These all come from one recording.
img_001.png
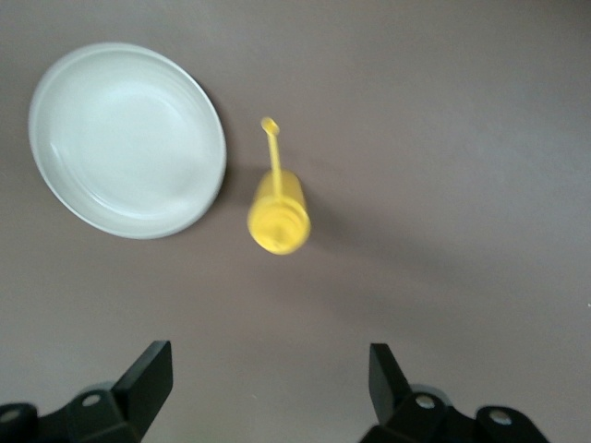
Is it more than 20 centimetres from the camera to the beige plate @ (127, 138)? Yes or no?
Yes.
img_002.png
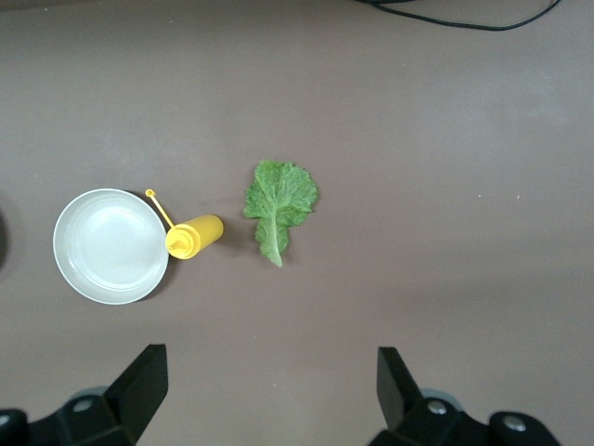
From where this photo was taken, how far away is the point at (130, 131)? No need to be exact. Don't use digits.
Sixty centimetres.
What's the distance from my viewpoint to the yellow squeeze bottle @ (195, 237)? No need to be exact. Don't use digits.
Forty-seven centimetres.
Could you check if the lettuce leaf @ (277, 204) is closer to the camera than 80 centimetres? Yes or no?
Yes.
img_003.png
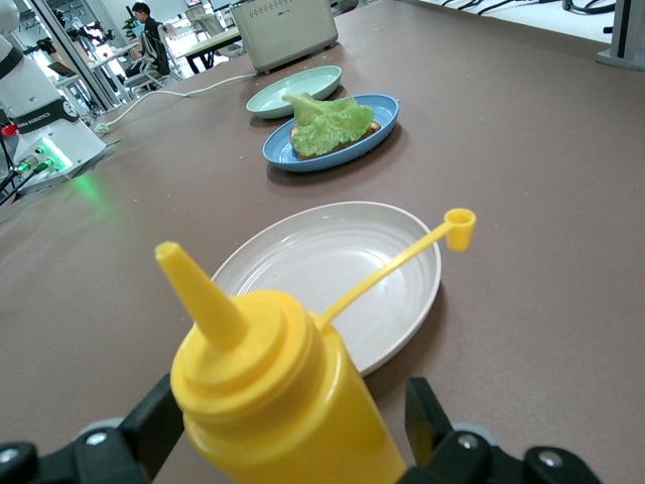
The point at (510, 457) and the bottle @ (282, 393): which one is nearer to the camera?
The bottle @ (282, 393).
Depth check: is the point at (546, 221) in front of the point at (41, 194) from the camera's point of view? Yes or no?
Yes.
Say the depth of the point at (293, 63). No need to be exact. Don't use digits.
One hundred eight centimetres.
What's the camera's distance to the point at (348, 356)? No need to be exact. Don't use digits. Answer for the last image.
Ten centimetres.
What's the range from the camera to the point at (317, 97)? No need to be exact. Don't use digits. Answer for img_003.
Seventy-one centimetres.
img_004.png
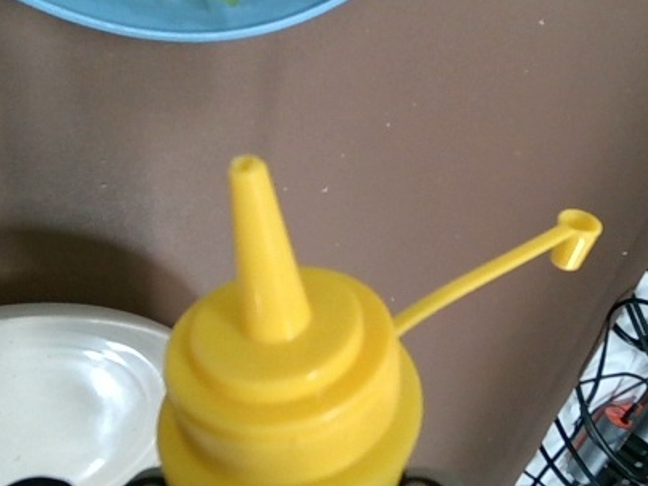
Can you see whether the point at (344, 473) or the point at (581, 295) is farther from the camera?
The point at (581, 295).
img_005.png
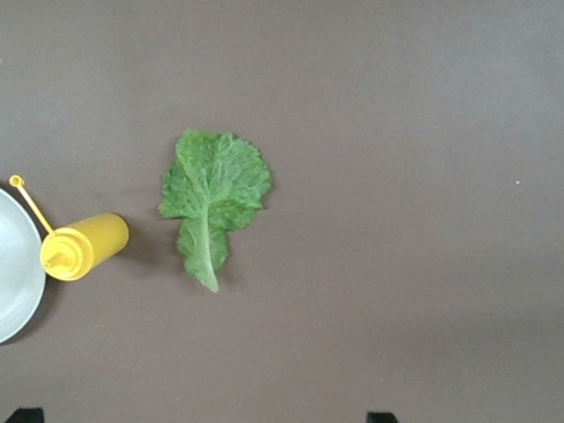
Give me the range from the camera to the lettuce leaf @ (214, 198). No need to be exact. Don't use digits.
Fifty-nine centimetres.
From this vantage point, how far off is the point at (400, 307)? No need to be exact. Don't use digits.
Sixty-three centimetres.
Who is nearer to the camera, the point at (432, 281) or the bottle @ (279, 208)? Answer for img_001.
The bottle @ (279, 208).
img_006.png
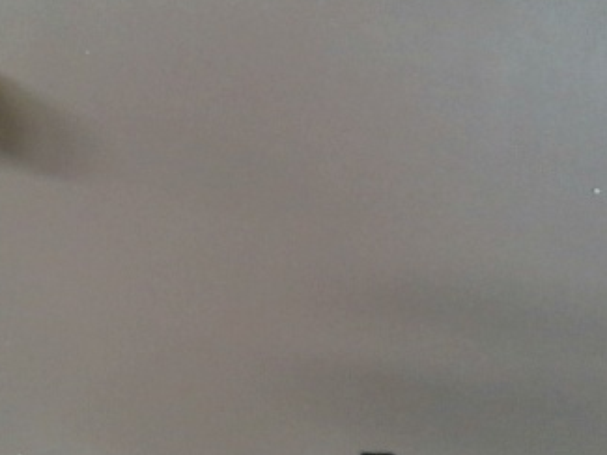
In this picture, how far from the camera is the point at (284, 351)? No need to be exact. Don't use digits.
Fifty-six centimetres.
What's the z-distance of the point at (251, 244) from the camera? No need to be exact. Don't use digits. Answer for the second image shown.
Sixty-two centimetres.
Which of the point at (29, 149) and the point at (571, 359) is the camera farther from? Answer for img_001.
The point at (571, 359).
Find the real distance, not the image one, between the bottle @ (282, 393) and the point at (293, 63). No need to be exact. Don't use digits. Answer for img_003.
One hundred thirteen centimetres.
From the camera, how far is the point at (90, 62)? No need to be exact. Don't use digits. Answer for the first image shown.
Thirty-five centimetres.
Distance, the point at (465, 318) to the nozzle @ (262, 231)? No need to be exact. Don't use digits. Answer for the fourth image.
Thirty-four centimetres.
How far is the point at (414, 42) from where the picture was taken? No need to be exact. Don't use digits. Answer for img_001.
Thirty-eight centimetres.
